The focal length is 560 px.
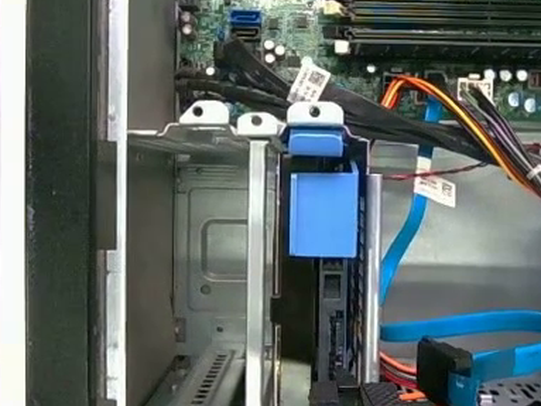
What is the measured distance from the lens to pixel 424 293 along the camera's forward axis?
0.33 meters

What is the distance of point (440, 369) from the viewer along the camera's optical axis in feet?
0.56

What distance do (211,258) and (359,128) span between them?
0.13 m

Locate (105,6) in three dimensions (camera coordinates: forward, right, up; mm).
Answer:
(166, -48, 57)

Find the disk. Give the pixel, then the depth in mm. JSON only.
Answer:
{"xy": [321, 217], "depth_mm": 175}

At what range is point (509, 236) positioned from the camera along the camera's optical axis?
327mm

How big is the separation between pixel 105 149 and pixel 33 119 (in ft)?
0.07

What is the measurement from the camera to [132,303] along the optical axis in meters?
0.24

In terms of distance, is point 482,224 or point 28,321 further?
point 482,224

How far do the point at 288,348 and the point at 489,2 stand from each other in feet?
0.75

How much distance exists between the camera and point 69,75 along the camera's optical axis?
0.16m

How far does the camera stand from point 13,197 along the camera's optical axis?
172mm

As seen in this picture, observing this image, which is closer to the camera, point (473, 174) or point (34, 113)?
point (34, 113)

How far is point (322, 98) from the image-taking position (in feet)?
0.81

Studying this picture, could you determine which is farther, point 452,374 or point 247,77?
point 247,77

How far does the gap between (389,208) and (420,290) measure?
0.05 meters

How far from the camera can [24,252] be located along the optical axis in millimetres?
166

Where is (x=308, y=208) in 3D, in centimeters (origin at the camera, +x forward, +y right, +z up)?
(17.5, 1.2, -0.2)
